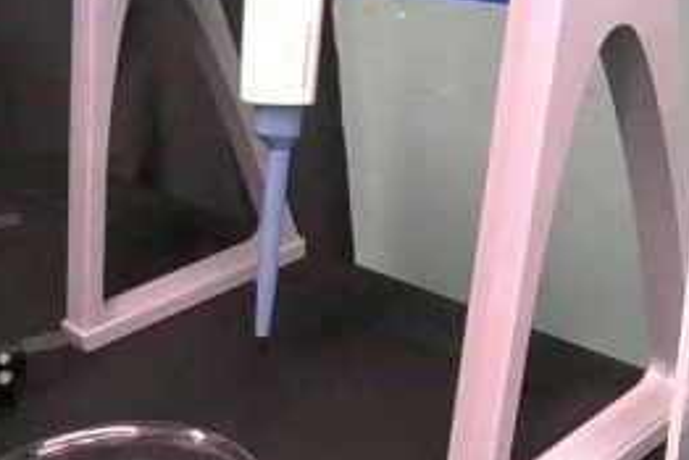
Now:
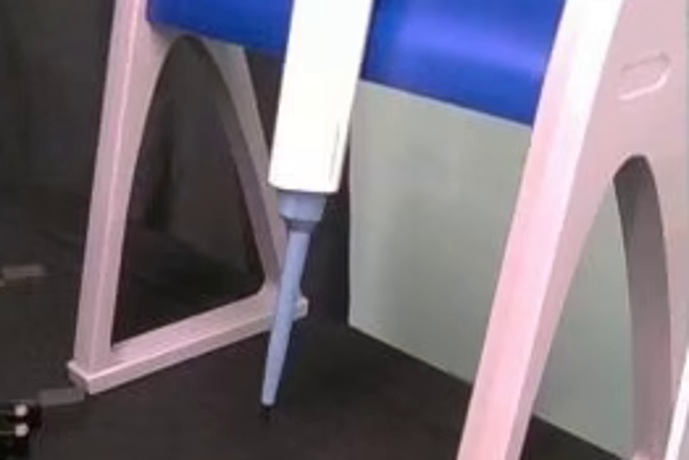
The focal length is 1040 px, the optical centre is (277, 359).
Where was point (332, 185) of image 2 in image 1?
[307, 96]
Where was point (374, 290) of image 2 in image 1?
[379, 231]
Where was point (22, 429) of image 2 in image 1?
[5, 377]
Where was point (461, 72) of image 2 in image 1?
out of view
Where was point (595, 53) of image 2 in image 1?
out of view
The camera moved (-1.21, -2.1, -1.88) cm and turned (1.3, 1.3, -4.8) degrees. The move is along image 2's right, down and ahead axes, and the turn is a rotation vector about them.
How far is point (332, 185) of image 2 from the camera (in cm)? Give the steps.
Same point in image 1: (307, 96)
Lens distortion: small
Without the rotation = (307, 96) rotated by (-1.3, -1.3, 4.8) degrees = (304, 124)
Shift in y = 124 - 185 = -61 px
Pixels from centre = 124 - 359 = -235 px
Depth = (focal length * move down - pixels from centre * move ahead) / shift = (1040 * (-2.1) - (-235) * (-1.88)) / (-61) = (-2184 - 441.8) / (-61) = -2625.8 / (-61) = 43.0 cm
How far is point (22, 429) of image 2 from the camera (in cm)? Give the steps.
Same point in image 1: (5, 377)
Lens distortion: small
Without the rotation = (5, 377) rotated by (-1.3, -1.3, 4.8) degrees = (-22, 377)
Shift in y = 377 - 429 = -52 px
Pixels from centre = 377 - 359 = 18 px
Depth = (focal length * move down - pixels from centre * move ahead) / shift = (1040 * (-2.1) - 18 * (-1.88)) / (-52) = (-2184 - (-33.84)) / (-52) = -2150.16 / (-52) = 41.3 cm
